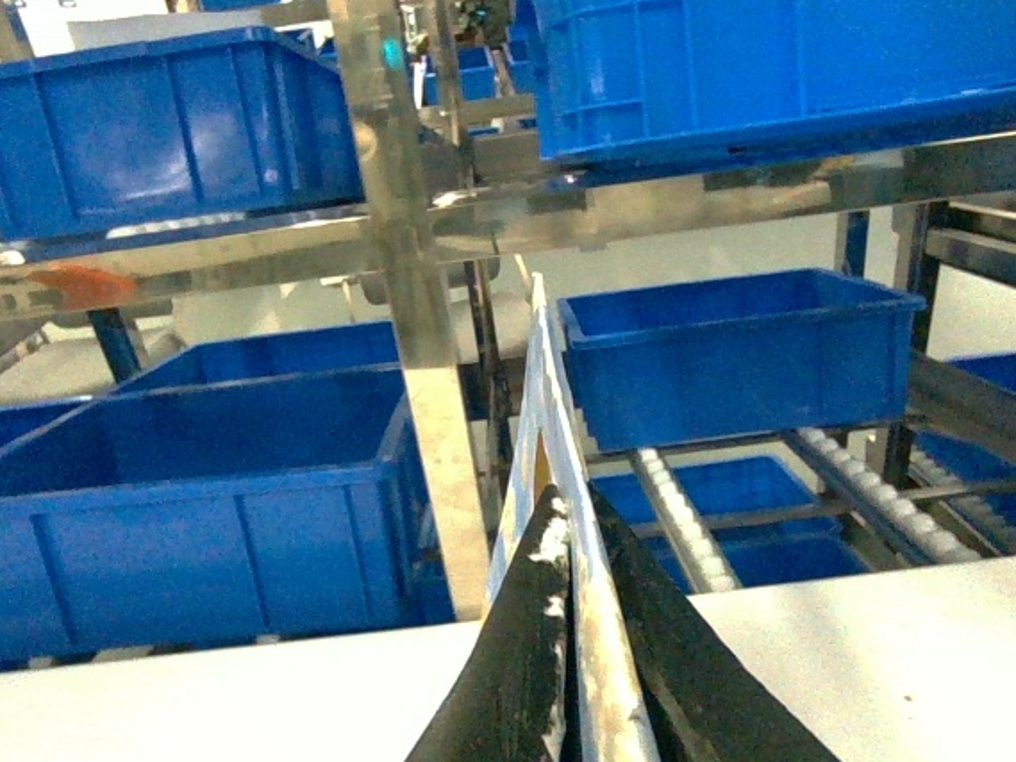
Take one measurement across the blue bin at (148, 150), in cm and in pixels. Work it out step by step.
Real size ≈ 16.6 cm
Edges: (134, 43), (158, 218)
Size in the image = √((158 - 134)² + (218 - 43)²) = 177 px
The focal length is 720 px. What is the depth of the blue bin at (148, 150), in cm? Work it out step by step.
Depth = focal length × real size / size in the image = 720 × 16.6 / 177 = 67.5 cm
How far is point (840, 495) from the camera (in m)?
0.884
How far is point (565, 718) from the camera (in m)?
0.067
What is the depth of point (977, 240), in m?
1.038
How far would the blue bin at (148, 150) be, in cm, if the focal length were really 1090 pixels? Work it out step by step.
Depth = focal length × real size / size in the image = 1090 × 16.6 / 177 = 102.2 cm
